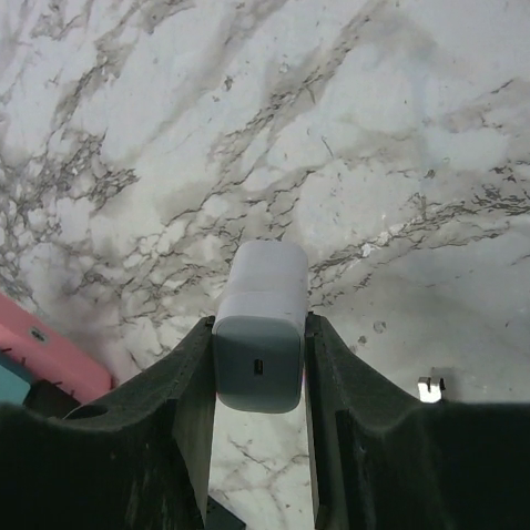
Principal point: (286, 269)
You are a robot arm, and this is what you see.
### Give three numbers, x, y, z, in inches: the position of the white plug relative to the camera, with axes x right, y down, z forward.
(-0.3, 0.5, 4.7)

